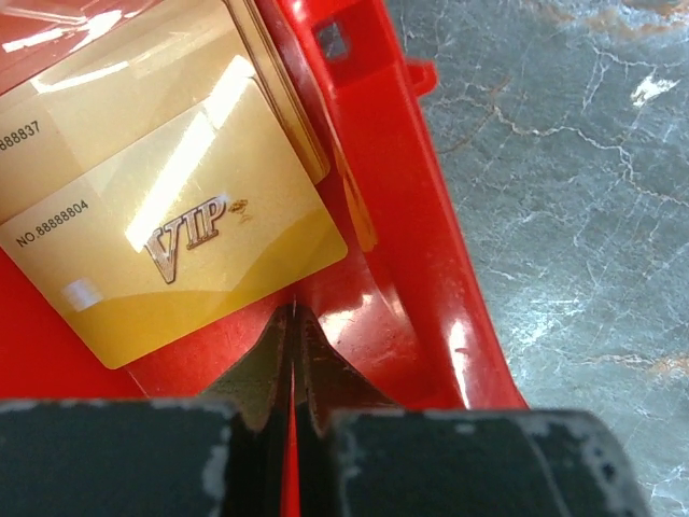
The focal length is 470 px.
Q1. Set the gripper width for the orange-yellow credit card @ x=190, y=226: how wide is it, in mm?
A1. I'd estimate 54 mm.

